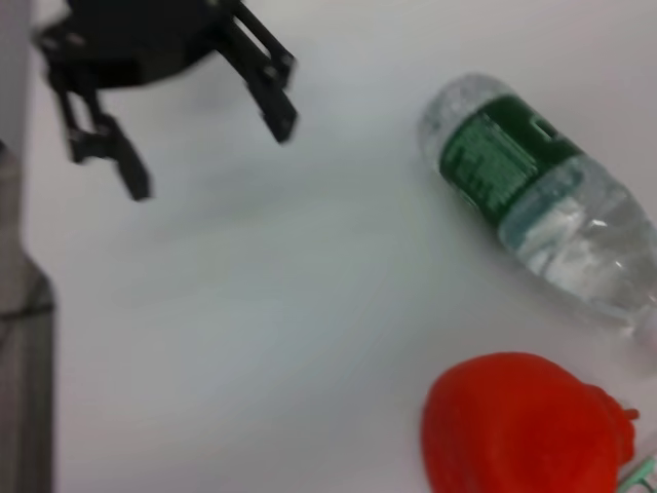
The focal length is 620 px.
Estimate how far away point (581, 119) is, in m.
0.381
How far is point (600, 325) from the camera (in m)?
0.314
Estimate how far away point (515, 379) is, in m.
0.250
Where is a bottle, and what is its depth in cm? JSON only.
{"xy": [571, 223], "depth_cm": 29.0}
